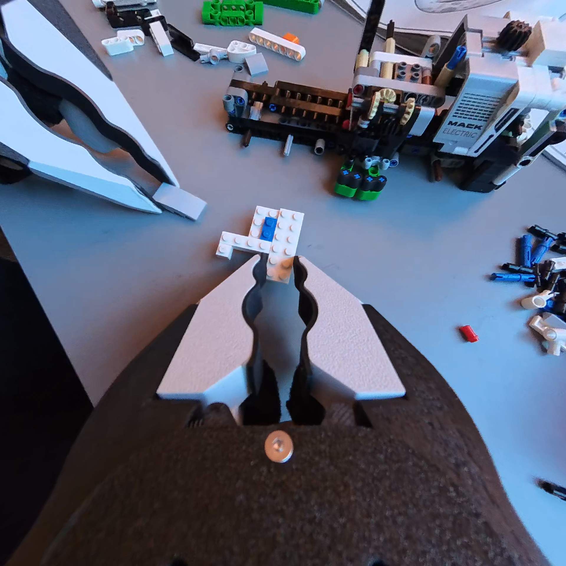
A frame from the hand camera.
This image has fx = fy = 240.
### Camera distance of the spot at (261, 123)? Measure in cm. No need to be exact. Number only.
18

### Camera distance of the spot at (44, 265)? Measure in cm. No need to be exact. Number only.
16

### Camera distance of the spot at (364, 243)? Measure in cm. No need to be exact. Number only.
17

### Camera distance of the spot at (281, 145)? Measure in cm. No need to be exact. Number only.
19

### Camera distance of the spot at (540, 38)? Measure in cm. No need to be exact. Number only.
12

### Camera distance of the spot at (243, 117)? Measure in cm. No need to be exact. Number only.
19

